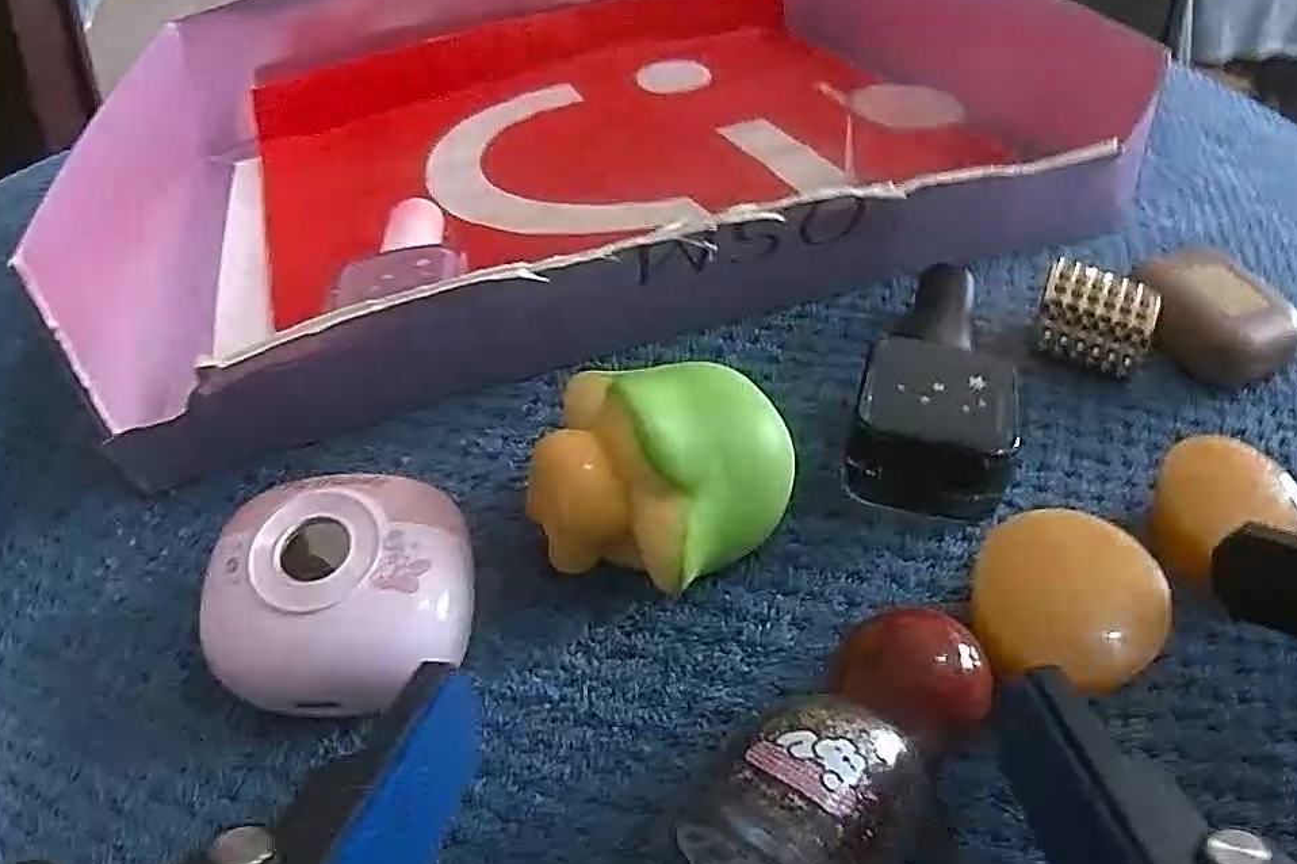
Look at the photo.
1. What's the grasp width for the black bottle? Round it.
3 centimeters
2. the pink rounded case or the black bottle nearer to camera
the pink rounded case
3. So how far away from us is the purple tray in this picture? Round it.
18 centimeters
